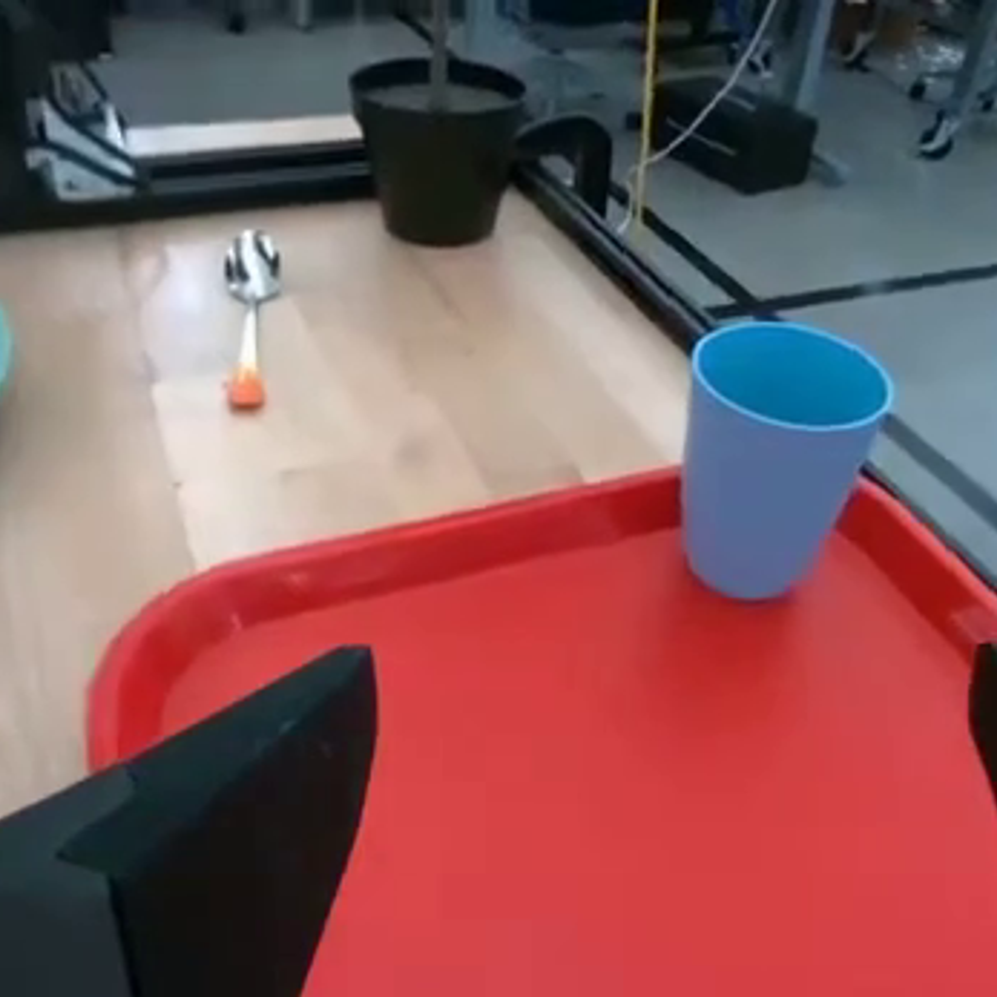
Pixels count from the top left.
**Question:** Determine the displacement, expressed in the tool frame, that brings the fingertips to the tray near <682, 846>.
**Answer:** right: 0.023 m, down: 0.159 m, forward: 0.161 m

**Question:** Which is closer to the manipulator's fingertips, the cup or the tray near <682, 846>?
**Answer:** tray

